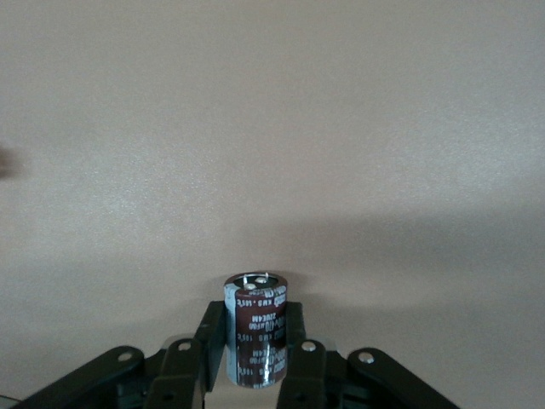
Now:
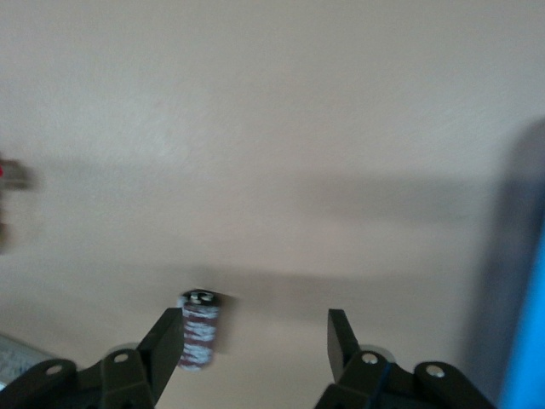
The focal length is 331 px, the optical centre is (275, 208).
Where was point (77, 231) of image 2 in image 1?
[78, 223]
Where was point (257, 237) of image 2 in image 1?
[318, 191]
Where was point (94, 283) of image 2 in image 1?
[104, 293]
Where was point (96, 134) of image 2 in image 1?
[95, 93]
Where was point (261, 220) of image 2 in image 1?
[321, 168]
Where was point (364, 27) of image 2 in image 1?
out of view
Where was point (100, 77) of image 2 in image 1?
[95, 24]
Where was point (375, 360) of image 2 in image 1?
on the gripper
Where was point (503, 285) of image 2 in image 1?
out of view
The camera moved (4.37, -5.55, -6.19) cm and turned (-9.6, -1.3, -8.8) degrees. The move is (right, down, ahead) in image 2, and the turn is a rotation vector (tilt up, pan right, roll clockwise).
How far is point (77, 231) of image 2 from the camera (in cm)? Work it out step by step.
Match in image 1: (78, 223)
Lens distortion: small
Without the rotation = (78, 223) rotated by (9.6, 1.3, 8.8) degrees = (90, 138)
Disparity in y = 138 - 231 = -93 px
Pixels from centre = 138 - 208 = -70 px
Depth = (focal length * move down - pixels from centre * move ahead) / disparity = (331 * (-5.55) - (-70) * (-6.19)) / (-93) = (-1837.05 - 433.3) / (-93) = -2270.35 / (-93) = 24.4 cm
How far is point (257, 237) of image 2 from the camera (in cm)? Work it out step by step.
Match in image 1: (318, 191)
Lens distortion: small
Without the rotation = (318, 191) rotated by (9.6, 1.3, 8.8) degrees = (333, 142)
Disparity in y = 142 - 237 = -95 px
Pixels from centre = 142 - 208 = -66 px
Depth = (focal length * move down - pixels from centre * move ahead) / disparity = (331 * (-5.55) - (-66) * (-6.19)) / (-95) = (-1837.05 - 408.54) / (-95) = -2245.59 / (-95) = 23.6 cm
